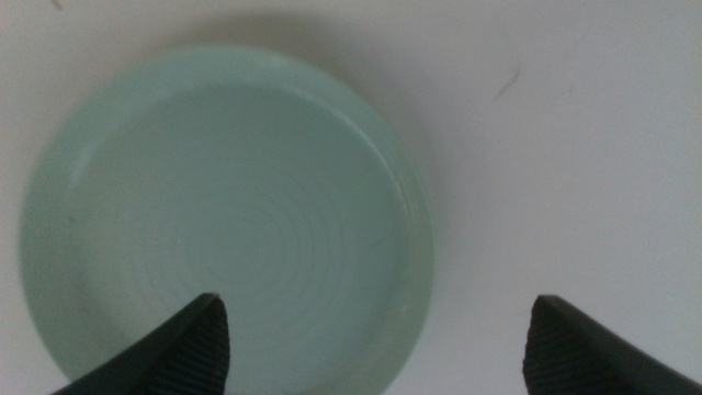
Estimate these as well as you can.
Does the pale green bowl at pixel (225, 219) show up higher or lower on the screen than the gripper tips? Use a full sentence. The pale green bowl at pixel (225, 219) is higher in the image.
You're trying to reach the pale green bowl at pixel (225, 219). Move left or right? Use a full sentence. With respect to the fingers, the pale green bowl at pixel (225, 219) is located on the left.
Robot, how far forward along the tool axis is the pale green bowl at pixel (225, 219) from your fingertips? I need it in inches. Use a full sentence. Moving straight along its axis, the tool tip reaches the level of the pale green bowl at pixel (225, 219) after 5 inches.
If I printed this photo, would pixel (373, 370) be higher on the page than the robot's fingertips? No.
